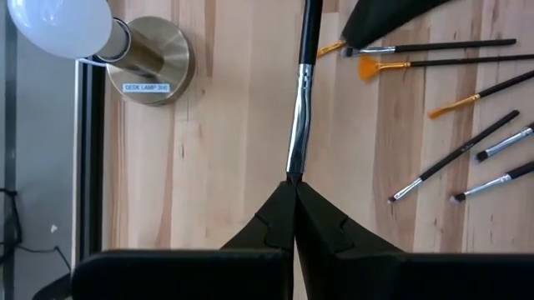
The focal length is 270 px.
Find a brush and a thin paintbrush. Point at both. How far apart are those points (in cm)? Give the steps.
Brush: pixel (465, 147), depth: about 25.5 cm
Thin paintbrush: pixel (518, 79), depth: about 24.5 cm
Offset in the image plane: about 7.4 cm
Depth offset = 25.5 - 24.5 = 1.0 cm
Total distance = sqrt(offset in the image plane^2 + depth offset^2) = sqrt(7.4^2 + 1.0^2) = 7.5 cm
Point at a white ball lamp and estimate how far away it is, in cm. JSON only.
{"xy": [71, 27], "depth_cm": 18.0}
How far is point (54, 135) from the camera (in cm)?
134.8
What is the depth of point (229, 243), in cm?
6.2
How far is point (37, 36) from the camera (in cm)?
17.6
